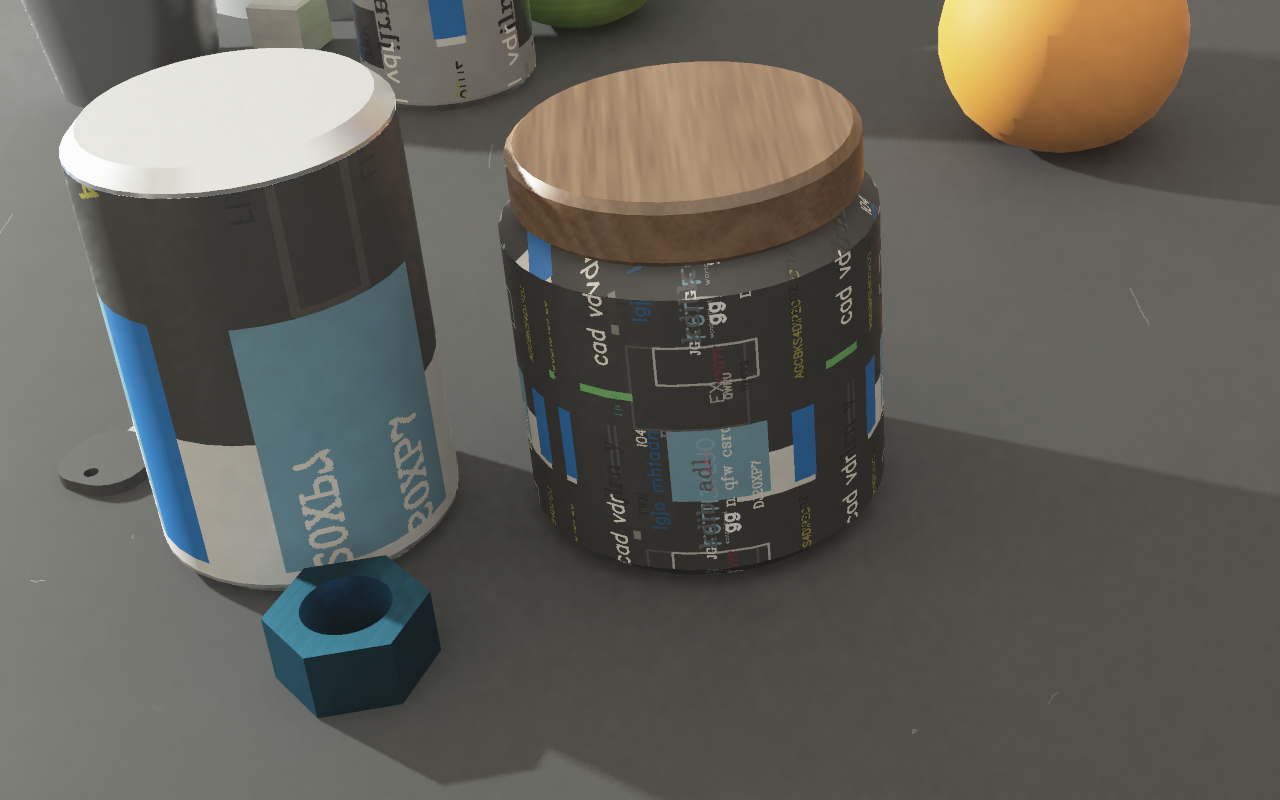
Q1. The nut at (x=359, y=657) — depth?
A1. ~38.2 cm

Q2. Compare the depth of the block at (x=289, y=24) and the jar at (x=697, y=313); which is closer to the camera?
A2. the jar

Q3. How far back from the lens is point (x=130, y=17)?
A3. ~67.7 cm

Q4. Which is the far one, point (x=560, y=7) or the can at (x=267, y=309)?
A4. point (x=560, y=7)

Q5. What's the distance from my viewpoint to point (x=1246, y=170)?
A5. ~57.2 cm

